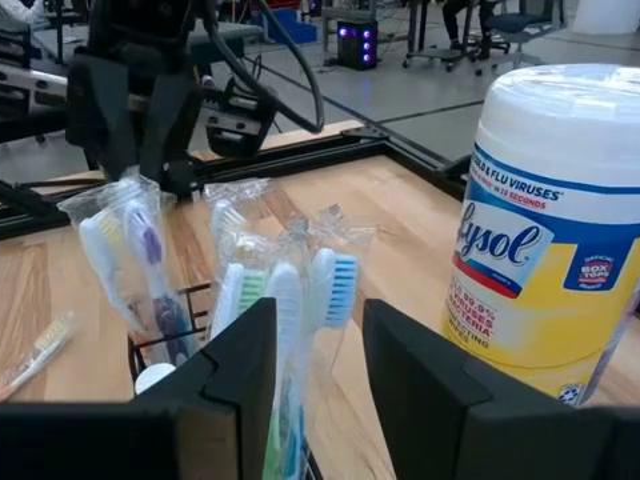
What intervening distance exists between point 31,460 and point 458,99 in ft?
14.010

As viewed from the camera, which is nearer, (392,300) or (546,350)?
(546,350)

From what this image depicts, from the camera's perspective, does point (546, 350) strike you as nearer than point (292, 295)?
No

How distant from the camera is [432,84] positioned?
14.315ft

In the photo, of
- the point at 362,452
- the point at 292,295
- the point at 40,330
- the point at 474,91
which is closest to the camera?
the point at 292,295

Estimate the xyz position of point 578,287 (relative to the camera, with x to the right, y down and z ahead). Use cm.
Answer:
(13.5, 2.5, 24.1)

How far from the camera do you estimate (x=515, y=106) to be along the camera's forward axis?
0.742ft

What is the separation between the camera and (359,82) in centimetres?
451.8

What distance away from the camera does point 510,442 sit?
5.0 centimetres

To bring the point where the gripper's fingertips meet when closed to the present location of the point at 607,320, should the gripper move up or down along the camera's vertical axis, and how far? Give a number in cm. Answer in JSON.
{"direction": "down", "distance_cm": 2.6}

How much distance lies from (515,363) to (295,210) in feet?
1.139

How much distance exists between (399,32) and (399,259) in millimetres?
5535

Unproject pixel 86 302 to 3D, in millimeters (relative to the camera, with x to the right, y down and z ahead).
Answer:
(-237, 63, 416)

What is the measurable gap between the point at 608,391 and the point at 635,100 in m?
0.225

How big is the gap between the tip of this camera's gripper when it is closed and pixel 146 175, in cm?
15.2

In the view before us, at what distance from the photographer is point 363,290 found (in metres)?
0.433

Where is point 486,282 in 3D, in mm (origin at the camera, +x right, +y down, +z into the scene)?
(100, 26, 273)

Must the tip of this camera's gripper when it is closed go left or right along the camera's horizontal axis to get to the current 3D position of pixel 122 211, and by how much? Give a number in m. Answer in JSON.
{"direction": "left", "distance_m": 0.086}

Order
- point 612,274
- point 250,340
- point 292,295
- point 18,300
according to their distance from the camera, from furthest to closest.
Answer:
point 18,300
point 612,274
point 292,295
point 250,340

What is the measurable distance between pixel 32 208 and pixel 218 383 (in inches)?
22.95

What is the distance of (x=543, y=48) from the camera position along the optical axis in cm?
490.5

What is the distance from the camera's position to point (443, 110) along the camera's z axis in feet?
12.161

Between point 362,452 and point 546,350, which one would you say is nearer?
point 546,350

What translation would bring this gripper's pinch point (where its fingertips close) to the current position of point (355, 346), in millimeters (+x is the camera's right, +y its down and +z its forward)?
(29, 71, 262)

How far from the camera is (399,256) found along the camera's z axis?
0.481 m

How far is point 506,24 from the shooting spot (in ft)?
13.724

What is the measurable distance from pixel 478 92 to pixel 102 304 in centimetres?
426.4
